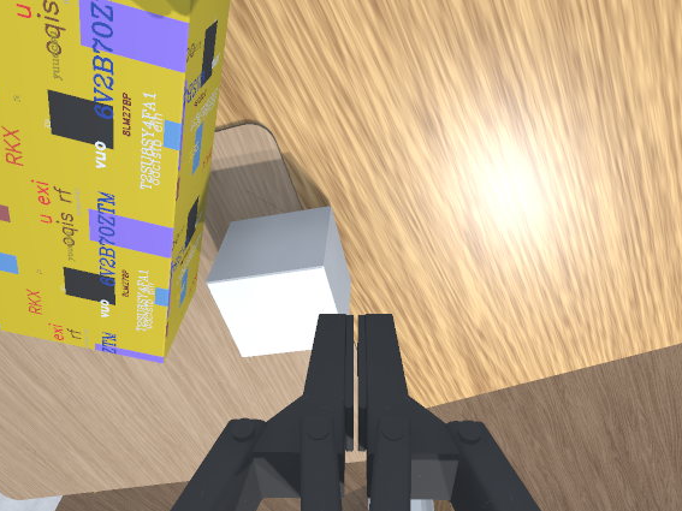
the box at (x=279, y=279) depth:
0.251 m
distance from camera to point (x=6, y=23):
0.175 m
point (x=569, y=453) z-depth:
1.583 m
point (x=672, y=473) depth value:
1.618 m
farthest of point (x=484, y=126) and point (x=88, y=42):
Point (x=484, y=126)
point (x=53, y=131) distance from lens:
0.200 m
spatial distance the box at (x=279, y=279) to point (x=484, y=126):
0.134 m
